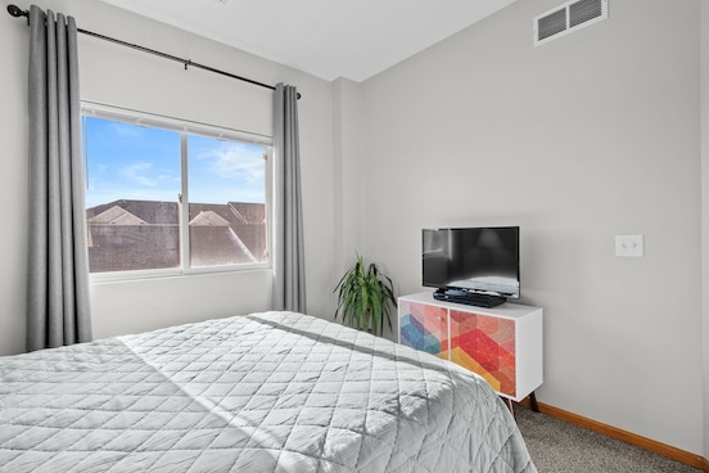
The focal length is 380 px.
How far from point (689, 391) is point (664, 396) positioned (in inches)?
4.5

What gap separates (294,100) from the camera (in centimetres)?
343

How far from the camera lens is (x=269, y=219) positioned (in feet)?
11.3

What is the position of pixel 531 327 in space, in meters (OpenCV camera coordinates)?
(1.10, 0.56, 2.34)

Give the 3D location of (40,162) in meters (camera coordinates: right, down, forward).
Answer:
(-1.84, -0.44, 2.23)

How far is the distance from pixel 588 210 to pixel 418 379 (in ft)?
5.53

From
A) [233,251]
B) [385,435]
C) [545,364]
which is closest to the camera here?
[385,435]

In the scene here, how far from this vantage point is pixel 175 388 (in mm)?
1301

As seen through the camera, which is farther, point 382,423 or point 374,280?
point 374,280

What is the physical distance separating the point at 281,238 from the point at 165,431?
2349 millimetres

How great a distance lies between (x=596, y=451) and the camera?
206 centimetres

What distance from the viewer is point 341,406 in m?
1.13

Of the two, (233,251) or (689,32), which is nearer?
(689,32)

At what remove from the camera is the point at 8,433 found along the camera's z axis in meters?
1.02

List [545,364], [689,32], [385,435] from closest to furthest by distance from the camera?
[385,435]
[689,32]
[545,364]

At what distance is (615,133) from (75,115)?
3.27 meters

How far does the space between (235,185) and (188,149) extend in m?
0.48

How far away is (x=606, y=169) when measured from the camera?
220 cm

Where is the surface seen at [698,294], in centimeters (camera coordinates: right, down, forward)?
(175, 30, 189)

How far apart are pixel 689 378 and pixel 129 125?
379 cm

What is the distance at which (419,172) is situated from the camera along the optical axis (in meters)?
3.33

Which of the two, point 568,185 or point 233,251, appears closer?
point 568,185

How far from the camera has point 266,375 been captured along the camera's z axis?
139 centimetres
